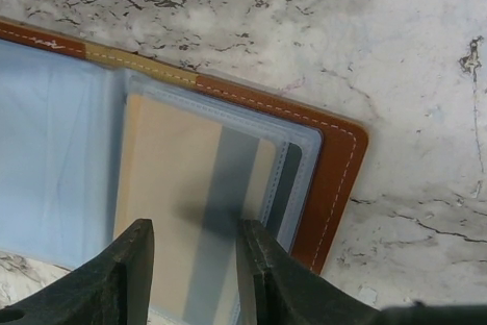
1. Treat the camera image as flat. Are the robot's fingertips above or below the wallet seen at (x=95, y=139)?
below
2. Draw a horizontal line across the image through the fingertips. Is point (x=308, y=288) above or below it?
below
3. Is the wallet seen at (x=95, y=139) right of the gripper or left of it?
left
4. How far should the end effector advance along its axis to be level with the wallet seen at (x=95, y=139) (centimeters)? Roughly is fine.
3 cm
